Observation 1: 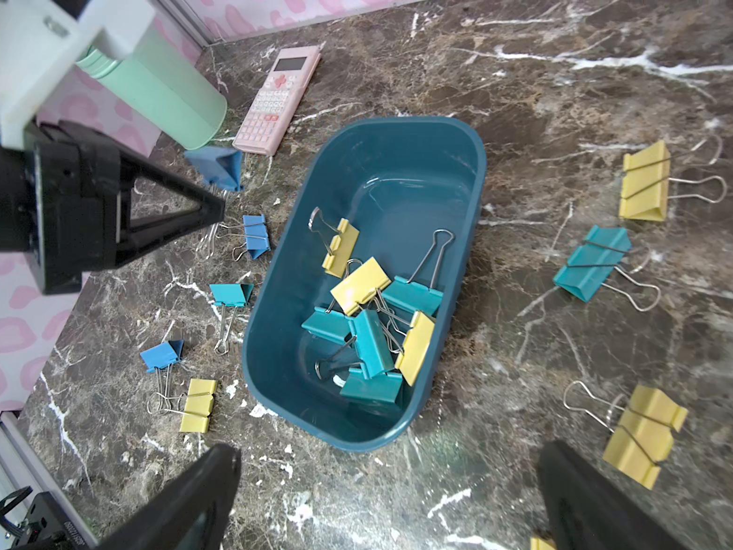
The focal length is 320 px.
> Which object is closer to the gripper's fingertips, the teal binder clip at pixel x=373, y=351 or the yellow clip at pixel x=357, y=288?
the teal binder clip
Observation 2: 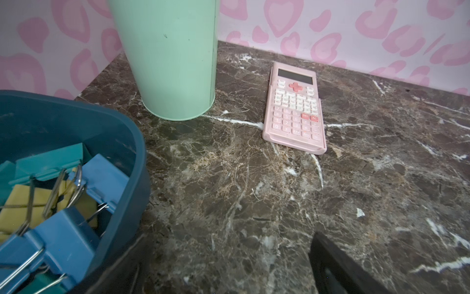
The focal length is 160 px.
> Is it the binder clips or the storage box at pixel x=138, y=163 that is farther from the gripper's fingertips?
the binder clips
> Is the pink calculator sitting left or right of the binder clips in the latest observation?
right
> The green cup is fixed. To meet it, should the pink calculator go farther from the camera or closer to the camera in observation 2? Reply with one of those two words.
closer
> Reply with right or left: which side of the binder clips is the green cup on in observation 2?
right
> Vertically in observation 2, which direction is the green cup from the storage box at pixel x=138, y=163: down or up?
up
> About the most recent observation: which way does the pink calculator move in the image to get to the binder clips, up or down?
down
